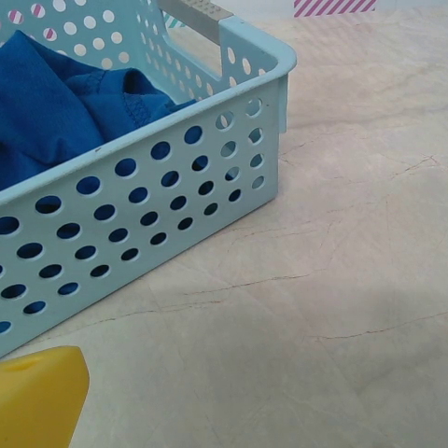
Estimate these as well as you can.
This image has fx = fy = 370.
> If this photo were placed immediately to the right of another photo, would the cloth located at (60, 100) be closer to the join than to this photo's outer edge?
yes
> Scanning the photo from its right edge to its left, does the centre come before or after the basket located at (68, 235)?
before
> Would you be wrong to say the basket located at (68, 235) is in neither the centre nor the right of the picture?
no
